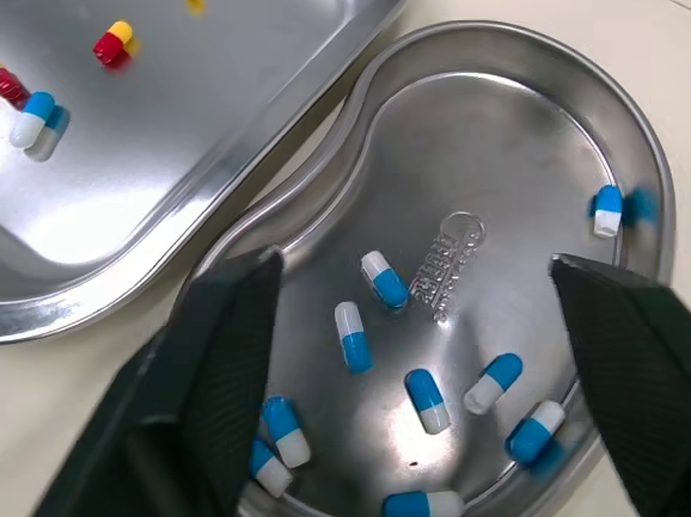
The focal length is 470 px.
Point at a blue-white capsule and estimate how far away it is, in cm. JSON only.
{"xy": [426, 397], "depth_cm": 13.6}
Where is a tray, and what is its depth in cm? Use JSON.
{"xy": [474, 141], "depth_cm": 17.9}
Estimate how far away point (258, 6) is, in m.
0.20
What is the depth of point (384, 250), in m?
0.16
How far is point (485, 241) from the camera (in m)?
0.16
